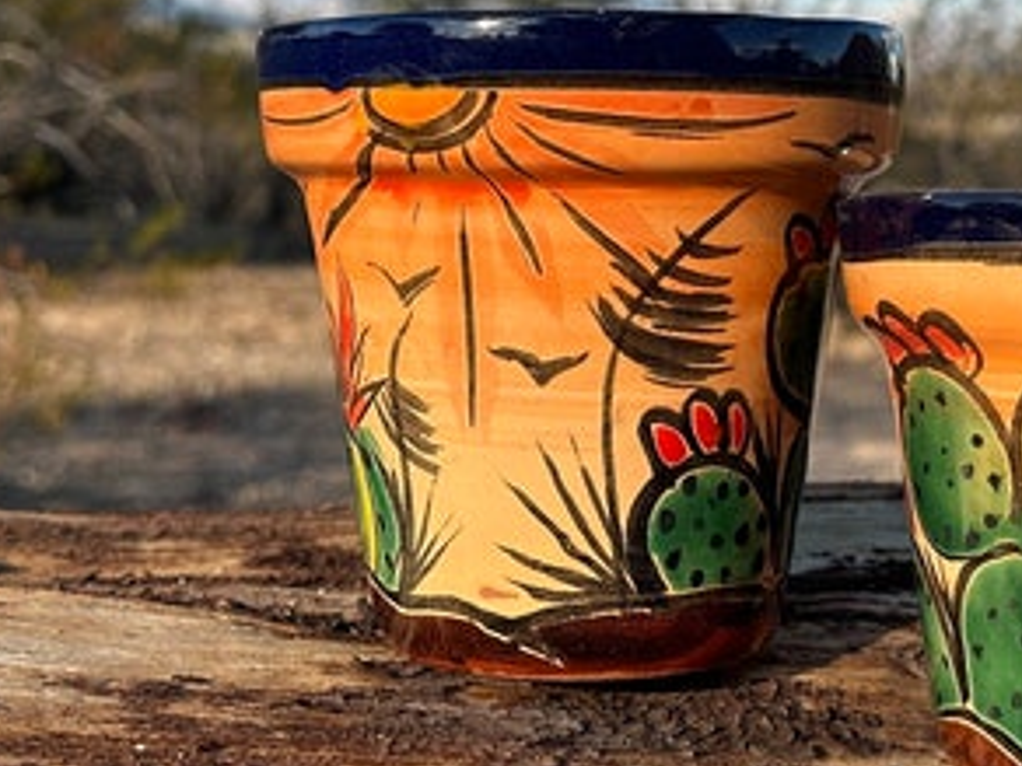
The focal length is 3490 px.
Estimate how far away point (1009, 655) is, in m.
0.56
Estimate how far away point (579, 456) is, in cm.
60.1
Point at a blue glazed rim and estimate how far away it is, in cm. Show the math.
Location: (589, 50)
Edges: (260, 43), (897, 57)
Apparent span = √((897 - 260)² + (57 - 43)²) = 637 px
Real span ≈ 10.8 cm
Distance = focal length · real span / apparent span = 3490 · 10.8 / 637 = 59.2 cm
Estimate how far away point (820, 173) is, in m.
0.61
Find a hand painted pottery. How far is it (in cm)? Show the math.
Location: (575, 313)
Edges: (575, 12), (575, 676)
Apparent span = 676 - 12 = 664 px
Real span ≈ 11.5 cm
Distance = focal length · real span / apparent span = 3490 · 11.5 / 664 = 60.4 cm
